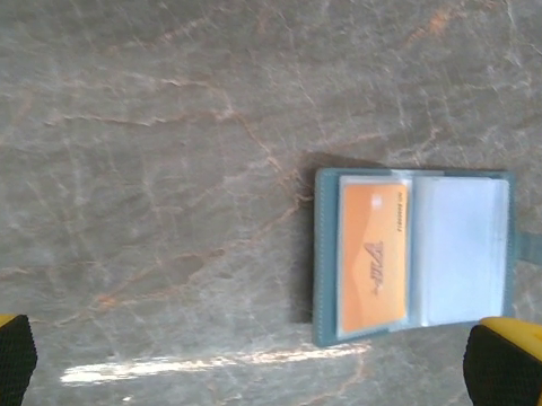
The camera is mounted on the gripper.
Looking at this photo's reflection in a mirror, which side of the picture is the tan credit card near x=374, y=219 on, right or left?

left

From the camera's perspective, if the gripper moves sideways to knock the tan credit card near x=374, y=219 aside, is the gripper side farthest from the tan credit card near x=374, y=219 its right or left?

left

